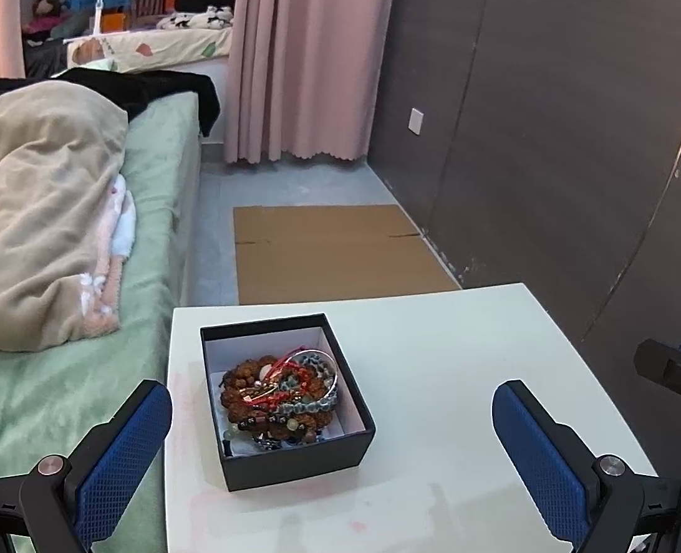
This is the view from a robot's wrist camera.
What's the z-distance of the bed located at <14, 398> from the camera?
24.5 centimeters
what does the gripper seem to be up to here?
probably handling the jewelry or its box
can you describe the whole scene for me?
two blue-padded gripper fingers reach over a white table holding an open black box full of beaded jewelry. to the left is a bed with a green cover and a beige blanket, and a flat piece of cardboard lies on the floor beyond the table. there's a pink curtain at the back and a dark panelled wall on the right.
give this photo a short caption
box of beaded bracelets on a white table
What's the z-distance of the white table located at <451, 368> from the camera?
36.4 centimeters
What's the extra depth of pixel <287, 38> beyond the black box located at <286, 408>?
107.9 centimeters
